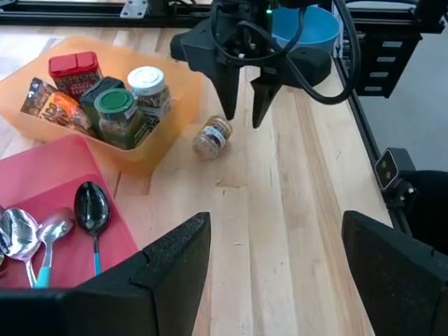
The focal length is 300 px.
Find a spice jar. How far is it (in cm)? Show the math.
Location: (122, 125)
Edges: (105, 91), (133, 148)
Span in the image = √((133 − 105)² + (148 − 91)²) = 64 px
Physical span ≈ 7.6 cm
Distance from the camera = focal length × physical span ÷ span in the image = 300 × 7.6 ÷ 64 = 35.6 cm
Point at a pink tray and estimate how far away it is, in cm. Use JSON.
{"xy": [31, 181], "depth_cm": 38.2}
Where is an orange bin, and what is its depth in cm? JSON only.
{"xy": [134, 161], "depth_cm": 38.4}
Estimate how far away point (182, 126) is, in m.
0.471
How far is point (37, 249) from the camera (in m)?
0.349
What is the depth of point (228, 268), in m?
0.349
